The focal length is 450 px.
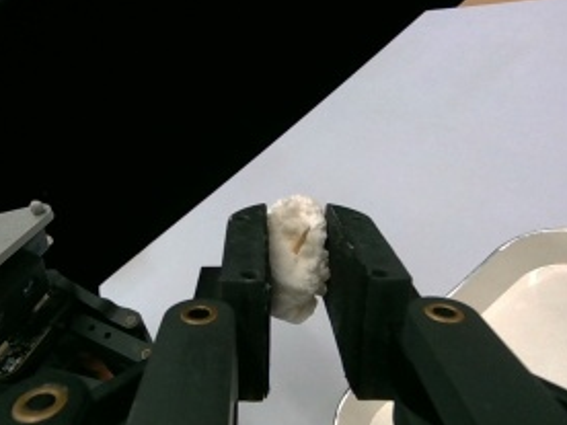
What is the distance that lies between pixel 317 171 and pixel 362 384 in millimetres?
342

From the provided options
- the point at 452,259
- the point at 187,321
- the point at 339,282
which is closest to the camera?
the point at 187,321

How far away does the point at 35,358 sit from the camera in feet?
0.66

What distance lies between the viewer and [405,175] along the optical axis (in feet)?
1.12

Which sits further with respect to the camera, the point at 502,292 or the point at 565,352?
the point at 502,292

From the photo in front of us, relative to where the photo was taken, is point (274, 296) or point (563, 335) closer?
point (274, 296)

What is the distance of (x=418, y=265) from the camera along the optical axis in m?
0.27

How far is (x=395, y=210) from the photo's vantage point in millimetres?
318

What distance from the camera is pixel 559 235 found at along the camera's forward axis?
0.21 metres

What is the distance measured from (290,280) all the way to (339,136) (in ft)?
1.20

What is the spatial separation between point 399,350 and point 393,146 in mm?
319

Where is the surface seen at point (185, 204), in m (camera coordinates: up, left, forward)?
(0.021, 0.254, 1.145)

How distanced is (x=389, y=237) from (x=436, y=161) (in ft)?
0.24

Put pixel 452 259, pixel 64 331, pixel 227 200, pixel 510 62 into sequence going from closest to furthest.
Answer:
1. pixel 64 331
2. pixel 452 259
3. pixel 510 62
4. pixel 227 200

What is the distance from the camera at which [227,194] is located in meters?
0.49

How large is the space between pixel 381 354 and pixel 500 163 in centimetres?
25.3

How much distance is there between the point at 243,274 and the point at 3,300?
0.15m

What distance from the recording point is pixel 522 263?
0.22m

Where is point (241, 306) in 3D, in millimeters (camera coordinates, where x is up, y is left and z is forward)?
(-16, 7, 75)

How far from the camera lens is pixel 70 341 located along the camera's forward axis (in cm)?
21.2

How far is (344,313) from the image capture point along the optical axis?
86 millimetres

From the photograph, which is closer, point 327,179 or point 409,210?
point 409,210

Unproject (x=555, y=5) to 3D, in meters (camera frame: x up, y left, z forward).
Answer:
(0.178, -0.233, 0.395)
